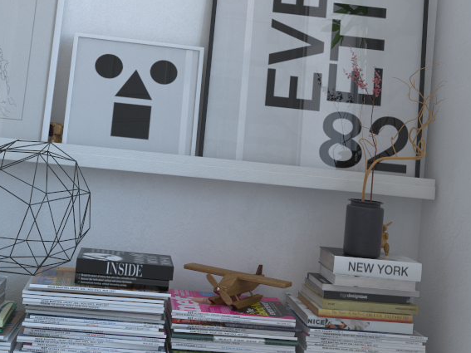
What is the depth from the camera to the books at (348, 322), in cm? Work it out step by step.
Opposite edges: (286, 304), (411, 333)
Real size parallel to the image plane ≈ 34.8 cm
Size in pixels = √((411 − 286)² + (333 − 304)²) = 128 px
Focal length ≈ 740 px
Distance = focal length × real size ÷ size in pixels = 740 × 34.8 ÷ 128 = 201.2 cm
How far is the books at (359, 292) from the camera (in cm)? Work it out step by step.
Opposite edges: (305, 277), (416, 297)
Real size parallel to the image plane ≈ 30.2 cm
Size in pixels = √((416 − 305)² + (297 − 277)²) = 113 px
Distance = focal length × real size ÷ size in pixels = 740 × 30.2 ÷ 113 = 197.8 cm
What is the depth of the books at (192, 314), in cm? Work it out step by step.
Opposite edges: (169, 313), (221, 313)
Real size parallel to the image plane ≈ 13.3 cm
Size in pixels = 221 − 169 = 52 px
Distance = focal length × real size ÷ size in pixels = 740 × 13.3 ÷ 52 = 189.3 cm
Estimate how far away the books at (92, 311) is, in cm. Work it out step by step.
Opposite edges: (23, 305), (162, 314)
Real size parallel to the image plane ≈ 35.4 cm
Size in pixels = √((162 − 23)² + (314 − 305)²) = 139 px
Distance = focal length × real size ÷ size in pixels = 740 × 35.4 ÷ 139 = 188.5 cm
